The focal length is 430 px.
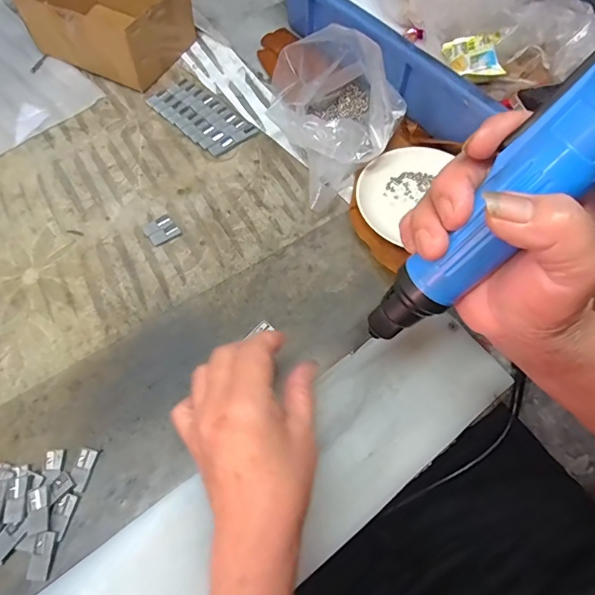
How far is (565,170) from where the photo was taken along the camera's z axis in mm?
174

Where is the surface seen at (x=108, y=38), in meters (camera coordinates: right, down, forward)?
(-0.204, -0.279, 0.447)

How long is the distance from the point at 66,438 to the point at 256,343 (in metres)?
0.18

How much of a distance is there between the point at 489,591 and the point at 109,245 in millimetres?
406

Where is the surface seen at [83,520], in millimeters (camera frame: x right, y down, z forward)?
(-151, 157, 298)

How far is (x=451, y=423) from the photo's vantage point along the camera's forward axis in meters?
0.33

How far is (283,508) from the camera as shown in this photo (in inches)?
8.76

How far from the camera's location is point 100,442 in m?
0.32

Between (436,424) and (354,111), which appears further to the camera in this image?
(354,111)

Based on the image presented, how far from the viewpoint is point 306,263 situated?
0.39m

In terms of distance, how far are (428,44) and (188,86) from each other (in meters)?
0.29

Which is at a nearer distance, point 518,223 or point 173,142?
point 518,223

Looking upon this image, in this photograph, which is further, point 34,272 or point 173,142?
point 173,142

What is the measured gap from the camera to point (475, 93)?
1.245 feet

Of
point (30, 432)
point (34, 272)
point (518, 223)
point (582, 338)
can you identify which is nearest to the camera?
point (518, 223)

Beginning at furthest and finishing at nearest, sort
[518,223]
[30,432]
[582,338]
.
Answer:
[30,432]
[582,338]
[518,223]

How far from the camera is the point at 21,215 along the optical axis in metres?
0.41

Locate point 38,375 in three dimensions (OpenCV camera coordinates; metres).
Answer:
(-0.214, 0.064, 0.344)

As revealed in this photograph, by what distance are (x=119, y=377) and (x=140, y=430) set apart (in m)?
0.05

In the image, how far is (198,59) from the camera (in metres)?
0.52

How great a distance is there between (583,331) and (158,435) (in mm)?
281

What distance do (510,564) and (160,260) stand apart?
36.4cm

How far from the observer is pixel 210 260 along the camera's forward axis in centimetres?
39.4
